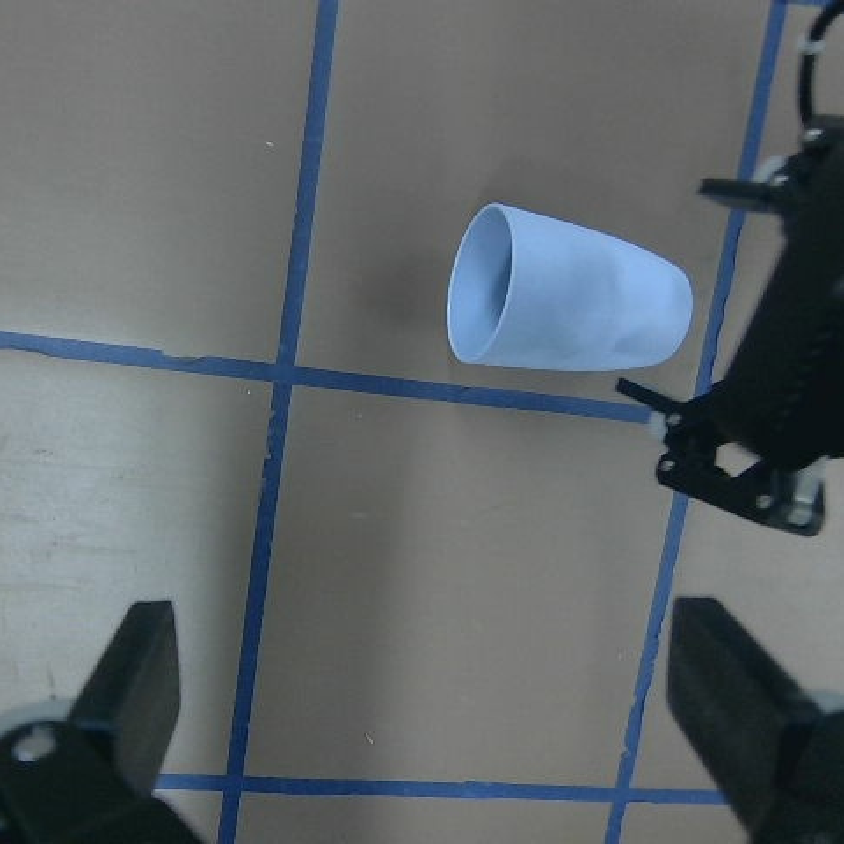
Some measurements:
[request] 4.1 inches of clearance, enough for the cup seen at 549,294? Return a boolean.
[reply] true
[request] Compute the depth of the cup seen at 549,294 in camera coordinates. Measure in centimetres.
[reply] 37.5 centimetres
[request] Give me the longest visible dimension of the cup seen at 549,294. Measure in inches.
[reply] 4.7 inches
